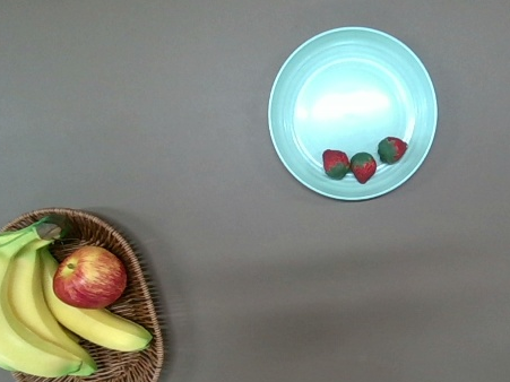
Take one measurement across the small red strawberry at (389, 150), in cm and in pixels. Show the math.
Real size ≈ 3.2 cm
Edge pixels: (381, 159), (401, 139)
Size in pixels = sqrt((401 - 381)^2 + (159 - 139)^2) = 28 px
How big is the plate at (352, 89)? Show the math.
Real size ≈ 19.7 cm
Edge pixels: (352, 27), (352, 199)
Size in pixels = 199 - 27 = 172 px
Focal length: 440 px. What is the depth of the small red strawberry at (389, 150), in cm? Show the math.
Distance = focal length * real size / size in pixels = 440 * 3.2 / 28 = 50.3 cm
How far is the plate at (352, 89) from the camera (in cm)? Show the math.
Distance = focal length * real size / size in pixels = 440 * 19.7 / 172 = 50.4 cm
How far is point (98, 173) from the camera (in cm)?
54.8
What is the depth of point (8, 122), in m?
0.54
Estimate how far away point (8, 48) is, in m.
0.53
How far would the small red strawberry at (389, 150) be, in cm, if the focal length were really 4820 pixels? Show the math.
Distance = focal length * real size / size in pixels = 4820 * 3.2 / 28 = 550.9 cm
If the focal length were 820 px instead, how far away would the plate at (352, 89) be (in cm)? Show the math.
Distance = focal length * real size / size in pixels = 820 * 19.7 / 172 = 93.9 cm
